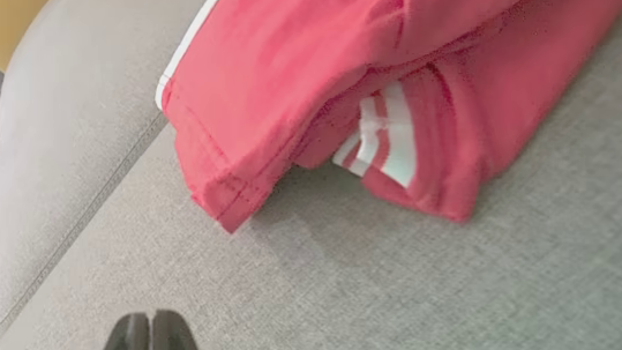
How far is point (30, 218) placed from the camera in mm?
622

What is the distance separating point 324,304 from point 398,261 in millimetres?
27

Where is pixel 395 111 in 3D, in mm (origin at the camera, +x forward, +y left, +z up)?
(194, -24, 18)

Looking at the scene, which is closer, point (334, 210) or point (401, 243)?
point (401, 243)

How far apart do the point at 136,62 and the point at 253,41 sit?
48.4 cm

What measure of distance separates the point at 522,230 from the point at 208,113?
0.118 metres

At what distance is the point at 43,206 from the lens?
61.8 cm

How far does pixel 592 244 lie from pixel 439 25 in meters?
0.071

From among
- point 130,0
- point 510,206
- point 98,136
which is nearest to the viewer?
point 510,206

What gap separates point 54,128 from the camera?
73.5 centimetres

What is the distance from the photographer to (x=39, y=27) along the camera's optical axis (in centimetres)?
196.9

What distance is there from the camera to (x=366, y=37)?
0.179m

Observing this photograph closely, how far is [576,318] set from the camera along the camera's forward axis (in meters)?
0.152

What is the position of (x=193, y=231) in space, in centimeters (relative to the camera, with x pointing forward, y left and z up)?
(27.8, 5.6, -2.6)

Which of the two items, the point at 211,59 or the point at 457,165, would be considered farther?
the point at 211,59

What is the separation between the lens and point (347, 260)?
20.2cm

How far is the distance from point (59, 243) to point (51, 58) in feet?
2.531

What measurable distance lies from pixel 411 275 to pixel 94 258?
23.3 cm

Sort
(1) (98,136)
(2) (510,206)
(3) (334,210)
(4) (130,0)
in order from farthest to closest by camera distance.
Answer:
(4) (130,0) → (1) (98,136) → (3) (334,210) → (2) (510,206)

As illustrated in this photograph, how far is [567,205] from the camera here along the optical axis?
172 mm

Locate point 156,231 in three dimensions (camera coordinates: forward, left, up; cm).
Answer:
(30.5, 8.2, -2.9)

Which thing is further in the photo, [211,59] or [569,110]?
[211,59]

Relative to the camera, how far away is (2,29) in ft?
8.128
